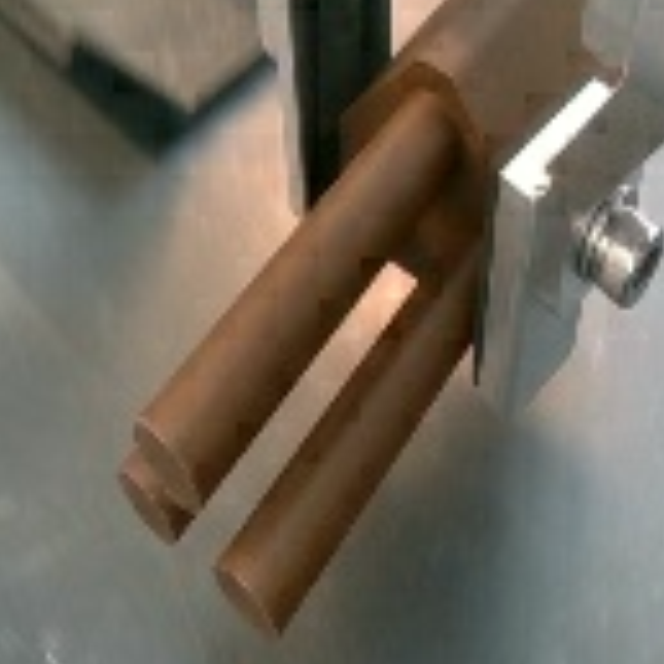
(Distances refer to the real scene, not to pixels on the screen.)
pixel (270, 321)–pixel (558, 18) distance: 64mm
range to pixel (347, 651): 150mm
lens-to-pixel (270, 321) distance: 113mm
camera depth of pixel (141, 218): 216mm
closest to lens, pixel (460, 126) or pixel (2, 563): pixel (460, 126)
measured depth of pixel (558, 18): 135mm
pixel (661, 640) z distance from camera: 145mm
